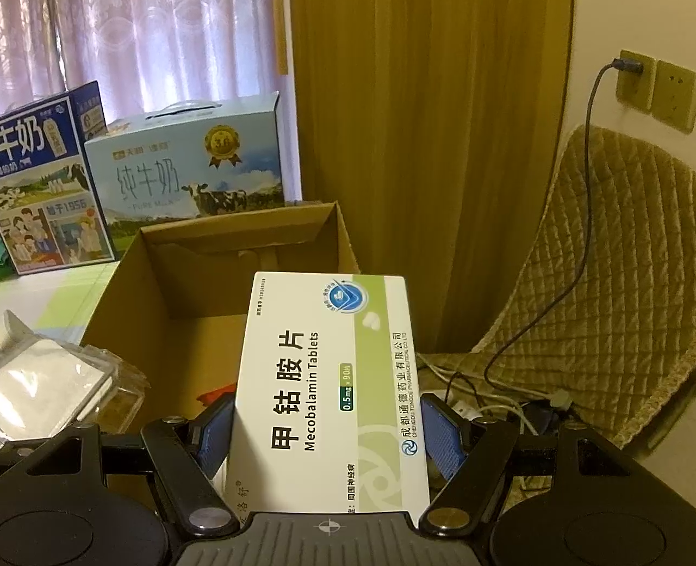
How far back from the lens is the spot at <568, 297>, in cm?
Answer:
62.4 cm
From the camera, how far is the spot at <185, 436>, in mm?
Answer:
95 mm
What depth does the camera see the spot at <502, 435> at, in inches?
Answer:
3.4 in
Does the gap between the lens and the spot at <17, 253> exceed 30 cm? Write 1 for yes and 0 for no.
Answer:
1
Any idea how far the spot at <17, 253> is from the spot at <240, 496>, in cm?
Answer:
67.5 cm
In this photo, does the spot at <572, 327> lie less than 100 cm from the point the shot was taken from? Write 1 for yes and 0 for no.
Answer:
1
